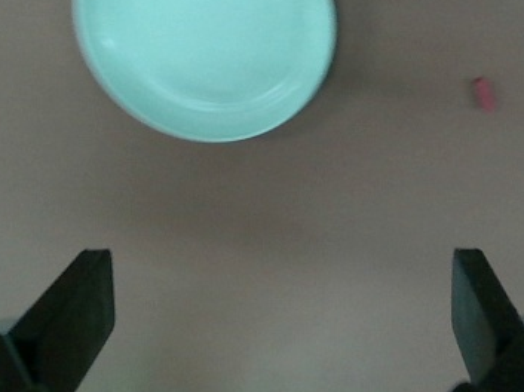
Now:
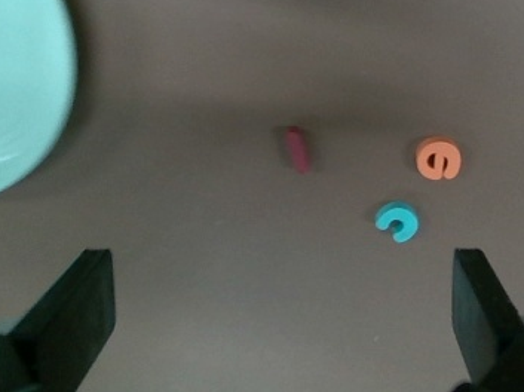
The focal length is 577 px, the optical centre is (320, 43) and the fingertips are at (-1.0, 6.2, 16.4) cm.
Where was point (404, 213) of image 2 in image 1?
out of view
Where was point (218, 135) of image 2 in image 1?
[425, 86]
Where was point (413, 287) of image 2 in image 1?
out of view
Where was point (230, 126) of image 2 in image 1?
[434, 79]
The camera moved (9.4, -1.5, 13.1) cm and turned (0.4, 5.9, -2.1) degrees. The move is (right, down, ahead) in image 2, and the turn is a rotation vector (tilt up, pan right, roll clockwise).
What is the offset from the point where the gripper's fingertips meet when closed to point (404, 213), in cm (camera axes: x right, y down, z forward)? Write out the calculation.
Same point in image 1: out of view, so can't triangulate
Estimated depth ≈ 34.8 cm
Right of the camera = (x - centre x) * depth / focal length = (404 - 320) * 34.8 / 577 = 5.1 cm
Down from the camera = (y - centre y) * depth / focal length = (213 - 43) * 34.8 / 577 = 10.3 cm
Offset = (right, down, depth) - fingertips = (5.1, 10.3, 34.8) - (-1.0, 6.2, 16.4) = (6.1, 4.1, 18.4) cm
If I closed now, would that point be between the fingertips? no
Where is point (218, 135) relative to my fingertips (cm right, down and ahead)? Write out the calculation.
Same point in image 1: (425, 86)
Lens distortion: small
With the camera's turn undone = (425, 86) rotated by (-0.4, -5.9, 2.1) degrees = (363, 92)
Shift in x = 363 - 218 = 145 px
Pixels from centre = 363 - 320 = 43 px
Depth = (focal length * move right - pixels from centre * move ahead) / shift = (577 * 9.4 - 43 * 13.1) / 145 = (5423.8 - 563.3) / 145 = 4860.5 / 145 = 33.5 cm
Right of the camera = (x - centre x) * depth / focal length = (218 - 320) * 33.5 / 577 = -5.9 cm
Down from the camera = (y - centre y) * depth / focal length = (135 - 43) * 33.5 / 577 = 5.3 cm
Offset = (right, down, depth) - fingertips = (-5.9, 5.3, 33.5) - (-1.0, 6.2, 16.4) = (-4.9, -0.9, 17.1) cm
If I closed now, would that point be between the fingertips? no
